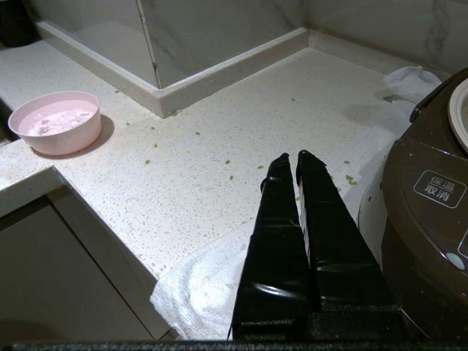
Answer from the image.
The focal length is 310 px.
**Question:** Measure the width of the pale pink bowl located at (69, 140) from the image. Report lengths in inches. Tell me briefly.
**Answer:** The pale pink bowl located at (69, 140) is approximately 4.6 inches in width.

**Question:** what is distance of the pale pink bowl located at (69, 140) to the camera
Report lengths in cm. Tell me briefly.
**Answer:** From the lens, the pale pink bowl located at (69, 140) is about 43.7 centimetres away.

